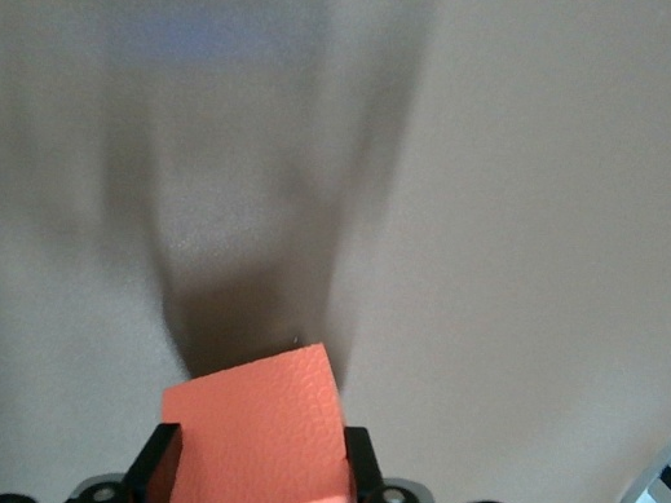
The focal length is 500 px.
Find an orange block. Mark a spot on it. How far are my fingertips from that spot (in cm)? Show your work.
Where the fingertips would meet: pixel (262, 466), depth ≈ 16.4 cm
Orange block: pixel (261, 501), depth ≈ 12.8 cm
Forward = object depth - fingertip depth = 12.8 - 16.4 = -3.6 cm
Right of the fingertips ≈ 0.2 cm
Down from the fingertips ≈ -0.5 cm
Straight-line distance = sqrt(forward^2 + right^2 + down^2) = sqrt((-3.6)^2 + 0.2^2 + (-0.5)^2) = 3.6 cm
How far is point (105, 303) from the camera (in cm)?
17.9
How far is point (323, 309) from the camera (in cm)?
19.5
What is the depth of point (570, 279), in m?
0.21
